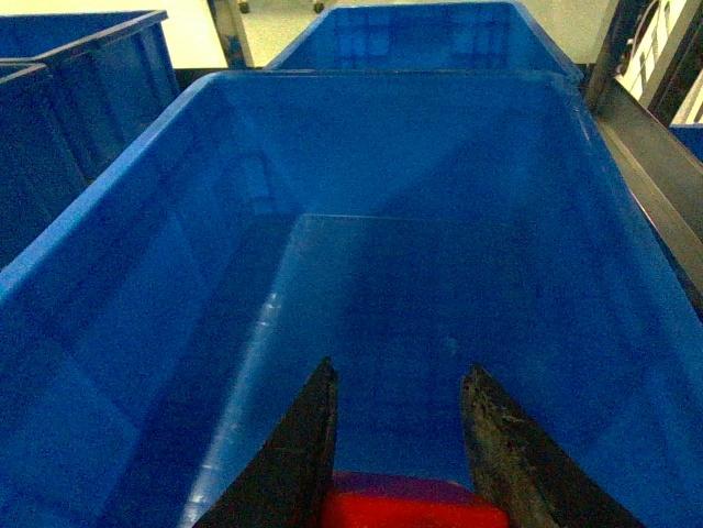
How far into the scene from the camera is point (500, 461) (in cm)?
7.6

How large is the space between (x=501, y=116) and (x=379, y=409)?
11.03 inches

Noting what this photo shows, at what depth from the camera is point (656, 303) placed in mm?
193

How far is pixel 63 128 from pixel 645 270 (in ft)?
2.24

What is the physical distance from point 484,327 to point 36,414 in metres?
0.33

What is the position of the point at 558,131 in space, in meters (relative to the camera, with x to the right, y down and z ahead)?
(0.156, -0.112, 0.340)

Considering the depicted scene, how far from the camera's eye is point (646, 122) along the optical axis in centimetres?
64.8

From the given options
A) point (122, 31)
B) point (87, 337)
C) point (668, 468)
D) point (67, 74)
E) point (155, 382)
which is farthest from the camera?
point (122, 31)

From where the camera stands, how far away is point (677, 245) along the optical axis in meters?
0.51

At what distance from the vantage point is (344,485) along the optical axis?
7.9cm

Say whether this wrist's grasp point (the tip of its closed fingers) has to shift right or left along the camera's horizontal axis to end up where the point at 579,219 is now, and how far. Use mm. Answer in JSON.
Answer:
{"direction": "right", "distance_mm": 136}

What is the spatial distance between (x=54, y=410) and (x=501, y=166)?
1.338 feet

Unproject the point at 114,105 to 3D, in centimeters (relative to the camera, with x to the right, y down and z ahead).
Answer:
(-38.9, -27.1, 69.7)

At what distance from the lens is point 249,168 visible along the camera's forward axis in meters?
0.47

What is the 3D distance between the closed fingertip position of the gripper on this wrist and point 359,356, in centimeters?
28.0

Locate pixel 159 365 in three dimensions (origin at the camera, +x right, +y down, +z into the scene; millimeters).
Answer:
(-157, 72, 347)

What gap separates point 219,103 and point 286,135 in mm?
69

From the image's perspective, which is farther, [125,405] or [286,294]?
[286,294]

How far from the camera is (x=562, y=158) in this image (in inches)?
12.86

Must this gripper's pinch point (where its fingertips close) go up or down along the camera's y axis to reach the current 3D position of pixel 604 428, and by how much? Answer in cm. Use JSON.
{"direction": "down", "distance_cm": 6.0}

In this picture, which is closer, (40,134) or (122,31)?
(40,134)

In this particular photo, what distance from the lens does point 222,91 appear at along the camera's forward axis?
0.41 m

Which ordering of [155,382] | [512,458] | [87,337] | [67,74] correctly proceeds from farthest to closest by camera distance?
[67,74], [155,382], [87,337], [512,458]

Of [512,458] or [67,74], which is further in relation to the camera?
[67,74]

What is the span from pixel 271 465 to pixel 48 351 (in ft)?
0.75

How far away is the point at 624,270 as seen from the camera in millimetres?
223

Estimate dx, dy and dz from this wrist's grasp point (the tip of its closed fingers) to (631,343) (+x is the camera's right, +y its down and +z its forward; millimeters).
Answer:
(124, 11, 111)
